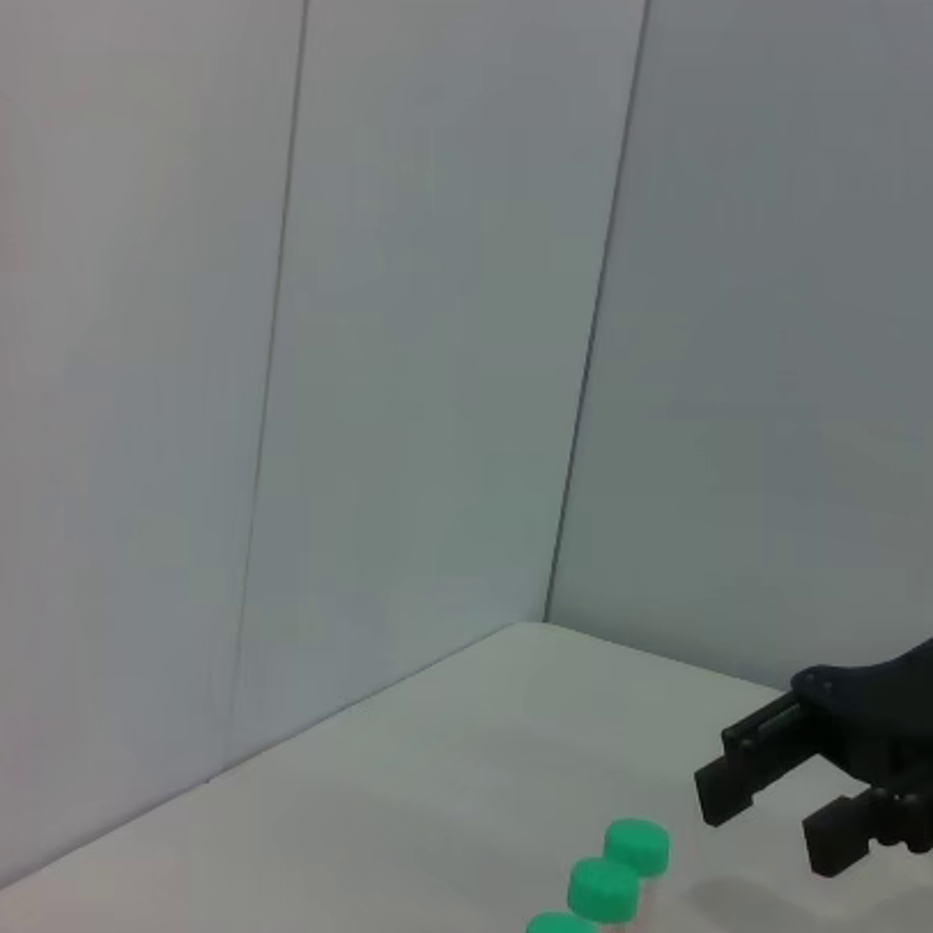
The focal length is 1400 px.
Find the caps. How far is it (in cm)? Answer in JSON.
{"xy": [603, 895], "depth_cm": 41.3}
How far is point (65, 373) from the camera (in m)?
0.547
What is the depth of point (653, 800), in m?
0.760
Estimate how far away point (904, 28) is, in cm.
89.7
